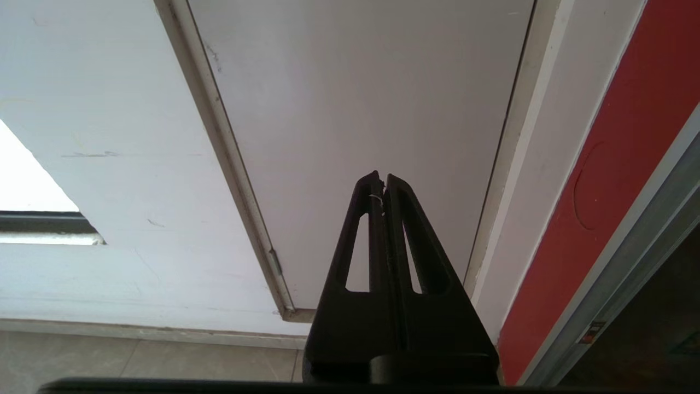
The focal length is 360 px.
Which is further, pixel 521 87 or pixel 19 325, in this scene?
pixel 19 325

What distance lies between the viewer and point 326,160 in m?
0.71

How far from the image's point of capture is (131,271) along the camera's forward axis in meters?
1.02

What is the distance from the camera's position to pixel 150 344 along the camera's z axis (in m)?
1.29

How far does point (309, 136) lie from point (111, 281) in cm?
85.0

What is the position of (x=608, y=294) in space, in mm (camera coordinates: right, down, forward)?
(414, 156, 574)

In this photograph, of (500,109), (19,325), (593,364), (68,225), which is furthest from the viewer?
(19,325)

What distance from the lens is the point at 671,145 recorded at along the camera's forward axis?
0.41 meters

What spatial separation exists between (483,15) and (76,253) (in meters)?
1.15

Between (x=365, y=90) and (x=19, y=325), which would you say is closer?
(x=365, y=90)

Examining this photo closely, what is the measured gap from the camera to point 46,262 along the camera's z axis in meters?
1.04

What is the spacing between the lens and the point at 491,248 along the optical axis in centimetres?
81.8

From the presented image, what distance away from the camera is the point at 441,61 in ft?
1.84

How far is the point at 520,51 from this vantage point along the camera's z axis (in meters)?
0.54

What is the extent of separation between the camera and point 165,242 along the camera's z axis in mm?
903

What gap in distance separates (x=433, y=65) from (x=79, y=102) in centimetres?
63.1

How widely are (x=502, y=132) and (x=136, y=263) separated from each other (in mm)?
987

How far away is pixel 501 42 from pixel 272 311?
93.4 cm

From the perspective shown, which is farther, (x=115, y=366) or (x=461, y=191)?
(x=115, y=366)

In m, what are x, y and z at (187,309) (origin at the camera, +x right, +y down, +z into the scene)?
(-0.538, 0.359, 1.147)

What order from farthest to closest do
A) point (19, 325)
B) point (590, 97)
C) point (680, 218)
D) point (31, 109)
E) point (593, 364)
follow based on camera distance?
point (19, 325) > point (593, 364) > point (31, 109) > point (590, 97) > point (680, 218)

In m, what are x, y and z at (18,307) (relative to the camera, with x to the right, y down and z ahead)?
(-1.212, 0.396, 1.276)

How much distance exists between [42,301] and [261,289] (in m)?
0.85
